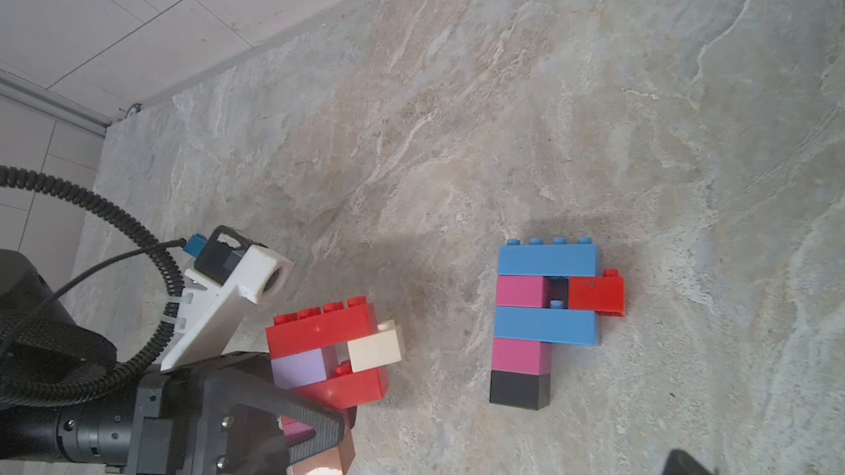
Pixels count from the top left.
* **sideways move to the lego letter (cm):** 4.4 right
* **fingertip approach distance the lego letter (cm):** 13.1
